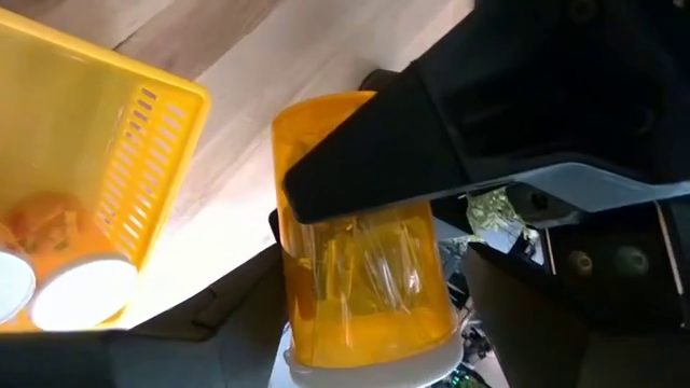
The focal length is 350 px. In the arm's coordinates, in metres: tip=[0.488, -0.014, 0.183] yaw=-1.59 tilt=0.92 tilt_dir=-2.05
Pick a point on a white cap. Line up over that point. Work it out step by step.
White cap: at (87, 291)
Going straight down, the gripper lands at: (133, 93)
Offset right in the picture ≈ -0.071 m
Offset up in the picture ≈ -0.063 m
Picture right, in the arm's axes = (cos(yaw), sin(yaw)) = (cos(-1.59), sin(-1.59)) = (-0.019, -1.000)
Picture up, in the arm's axes = (-sin(yaw), cos(yaw)) = (1.000, -0.019)
Move = offset right × picture right + offset up × picture up = -0.071 × (-0.019, -1.000) + (-0.063) × (1.000, -0.019) = (-0.062, 0.072) m
Goal = tip + move = (0.488, -0.014) + (-0.062, 0.072) = (0.426, 0.058) m
Distance to move = √((-0.062)² + 0.072²) = 0.095 m
Lined up already (within 0.02 m)? 0.095 ≥ 0.02, so no
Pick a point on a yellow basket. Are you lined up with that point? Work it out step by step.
Yellow basket: at (104, 116)
Going straight down, the gripper lands at: (133, 93)
Offset right in the picture ≈ -0.017 m
Offset up in the picture ≈ -0.012 m
Picture right, in the arm's axes = (cos(yaw), sin(yaw)) = (cos(-1.59), sin(-1.59)) = (-0.019, -1.000)
Picture up, in the arm's axes = (-sin(yaw), cos(yaw)) = (1.000, -0.019)
Move = offset right × picture right + offset up × picture up = -0.017 × (-0.019, -1.000) + (-0.012) × (1.000, -0.019) = (-0.012, 0.017) m
Goal = tip + move = (0.488, -0.014) + (-0.012, 0.017) = (0.476, 0.003) m
Distance to move = √((-0.012)² + 0.017²) = 0.021 m
Lined up (within 0.02 m)? 0.021 ≥ 0.02, so no
